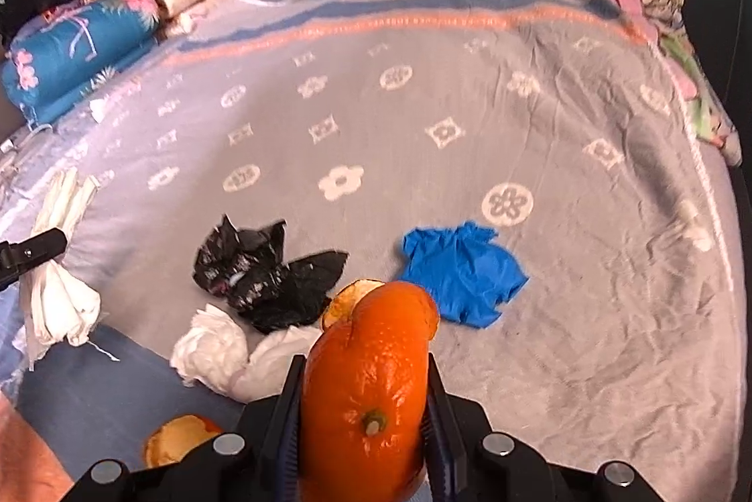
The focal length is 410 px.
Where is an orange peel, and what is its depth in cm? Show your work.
Position in the image: (364, 409)
Edges: (301, 397), (424, 410)
Apparent size = sqrt((424 - 301)^2 + (410 - 397)^2) = 124 px
Physical size ≈ 3.0 cm
Distance = focal length * physical size / apparent size = 410 * 3.0 / 124 = 9.9 cm
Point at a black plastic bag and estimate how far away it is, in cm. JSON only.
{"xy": [261, 275], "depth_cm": 28.9}
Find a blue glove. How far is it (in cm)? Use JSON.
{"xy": [462, 271], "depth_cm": 24.9}
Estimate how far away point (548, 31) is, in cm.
46.0
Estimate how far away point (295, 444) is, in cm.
9.0
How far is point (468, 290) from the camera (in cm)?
24.3
